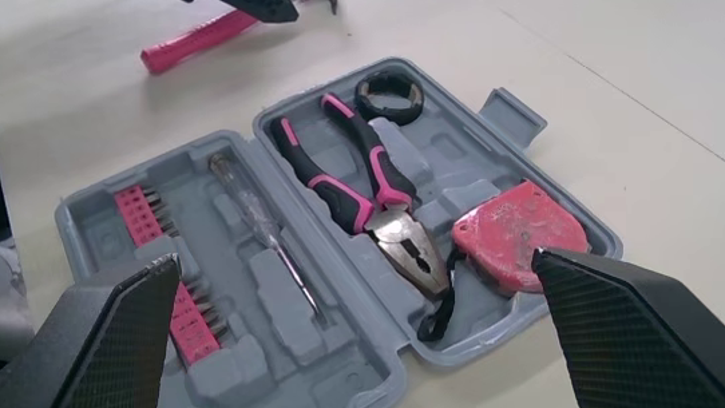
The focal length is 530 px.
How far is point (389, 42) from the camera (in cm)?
41.7
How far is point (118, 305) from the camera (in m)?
0.07
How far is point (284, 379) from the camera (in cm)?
24.6
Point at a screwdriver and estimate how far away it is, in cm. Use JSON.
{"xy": [265, 226], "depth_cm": 29.3}
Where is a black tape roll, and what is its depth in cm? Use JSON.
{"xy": [389, 95], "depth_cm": 35.8}
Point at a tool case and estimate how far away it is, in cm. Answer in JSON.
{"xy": [294, 383], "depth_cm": 24.5}
